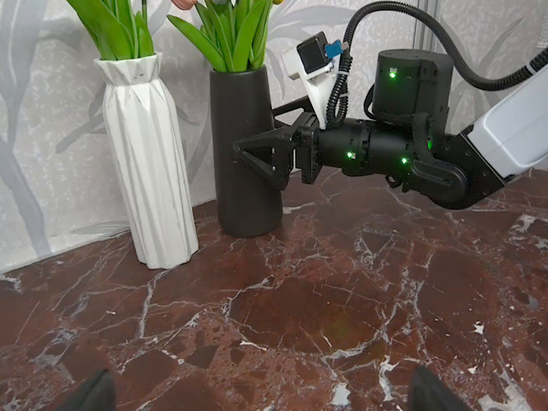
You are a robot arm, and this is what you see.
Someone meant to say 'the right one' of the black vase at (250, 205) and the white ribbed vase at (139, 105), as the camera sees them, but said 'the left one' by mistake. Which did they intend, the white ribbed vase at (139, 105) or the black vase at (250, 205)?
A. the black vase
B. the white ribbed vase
A
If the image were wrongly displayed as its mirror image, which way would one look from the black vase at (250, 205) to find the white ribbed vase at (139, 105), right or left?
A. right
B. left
A
